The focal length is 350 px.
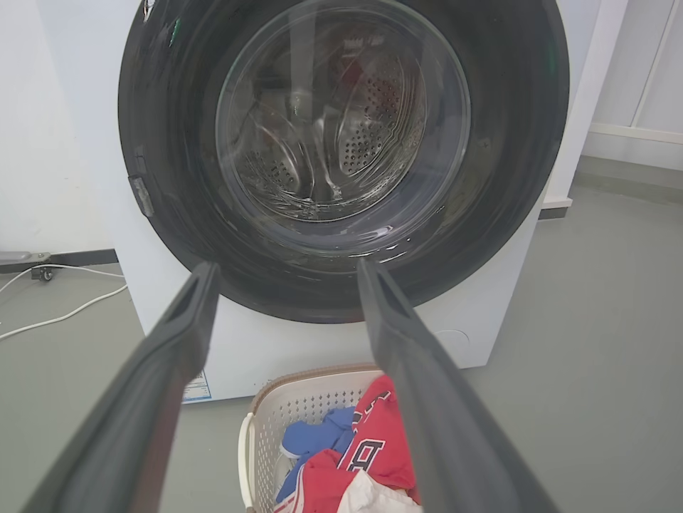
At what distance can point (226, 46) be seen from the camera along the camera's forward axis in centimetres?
33.5

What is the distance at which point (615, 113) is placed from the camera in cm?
161.6

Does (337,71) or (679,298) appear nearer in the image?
(337,71)

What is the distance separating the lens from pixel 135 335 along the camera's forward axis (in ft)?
2.60

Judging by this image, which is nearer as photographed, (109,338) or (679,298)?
(109,338)

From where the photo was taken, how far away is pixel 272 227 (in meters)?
0.48

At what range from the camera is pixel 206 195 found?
1.342ft

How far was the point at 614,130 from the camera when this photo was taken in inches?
64.30

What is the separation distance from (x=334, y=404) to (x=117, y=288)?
741mm

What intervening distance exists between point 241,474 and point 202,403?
302 millimetres

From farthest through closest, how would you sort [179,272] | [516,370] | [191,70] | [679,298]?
[679,298], [516,370], [179,272], [191,70]

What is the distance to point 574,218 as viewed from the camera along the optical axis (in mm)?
1324

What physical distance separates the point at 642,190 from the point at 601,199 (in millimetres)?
213

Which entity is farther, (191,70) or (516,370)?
(516,370)

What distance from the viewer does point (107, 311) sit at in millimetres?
862

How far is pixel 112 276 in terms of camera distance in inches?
38.79

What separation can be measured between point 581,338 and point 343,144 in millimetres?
719

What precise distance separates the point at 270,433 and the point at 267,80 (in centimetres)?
48.5

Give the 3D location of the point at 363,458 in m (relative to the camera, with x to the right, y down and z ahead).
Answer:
(0.027, 0.260, 0.460)

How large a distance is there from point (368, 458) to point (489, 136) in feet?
1.39

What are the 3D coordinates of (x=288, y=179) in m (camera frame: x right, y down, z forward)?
(-0.074, -0.106, 0.473)

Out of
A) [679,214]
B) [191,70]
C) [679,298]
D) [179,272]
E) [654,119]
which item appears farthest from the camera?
[654,119]

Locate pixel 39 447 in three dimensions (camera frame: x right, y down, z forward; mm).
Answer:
(-534, 341, 557)
